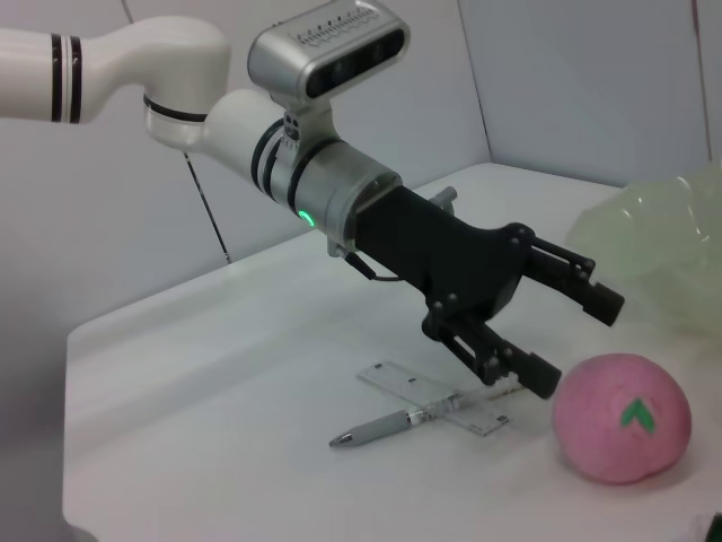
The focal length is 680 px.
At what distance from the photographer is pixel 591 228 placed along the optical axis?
0.54 meters

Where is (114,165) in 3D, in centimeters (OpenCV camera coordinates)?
(-29.4, -12.3, 79.3)

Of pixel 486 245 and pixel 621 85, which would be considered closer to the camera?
pixel 486 245

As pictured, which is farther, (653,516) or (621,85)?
(621,85)

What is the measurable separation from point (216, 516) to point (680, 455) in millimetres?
270

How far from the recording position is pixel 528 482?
14.93 inches

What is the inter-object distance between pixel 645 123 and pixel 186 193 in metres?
0.52

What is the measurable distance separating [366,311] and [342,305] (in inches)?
1.44

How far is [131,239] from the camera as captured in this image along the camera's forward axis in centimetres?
82.4

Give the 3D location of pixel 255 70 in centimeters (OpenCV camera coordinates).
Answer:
(-6.1, -10.8, 36.9)

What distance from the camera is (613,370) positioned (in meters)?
0.35

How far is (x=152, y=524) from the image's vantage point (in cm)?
43.7

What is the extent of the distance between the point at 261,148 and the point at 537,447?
0.807 feet

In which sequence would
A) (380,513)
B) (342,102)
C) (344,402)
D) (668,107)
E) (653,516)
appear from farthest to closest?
(342,102), (668,107), (344,402), (380,513), (653,516)

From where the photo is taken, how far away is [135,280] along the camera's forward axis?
84.0 centimetres

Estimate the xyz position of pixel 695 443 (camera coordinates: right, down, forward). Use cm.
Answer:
(17.5, 9.2, 37.1)

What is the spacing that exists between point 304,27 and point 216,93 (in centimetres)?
12.6

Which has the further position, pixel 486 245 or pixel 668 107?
pixel 668 107

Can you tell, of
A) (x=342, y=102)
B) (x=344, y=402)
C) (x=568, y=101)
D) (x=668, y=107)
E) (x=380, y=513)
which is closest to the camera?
(x=380, y=513)

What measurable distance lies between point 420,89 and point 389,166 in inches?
4.27

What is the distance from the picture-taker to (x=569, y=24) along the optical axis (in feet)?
2.33

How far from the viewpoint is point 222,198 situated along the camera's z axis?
86.0 centimetres

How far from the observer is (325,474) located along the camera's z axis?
433 millimetres
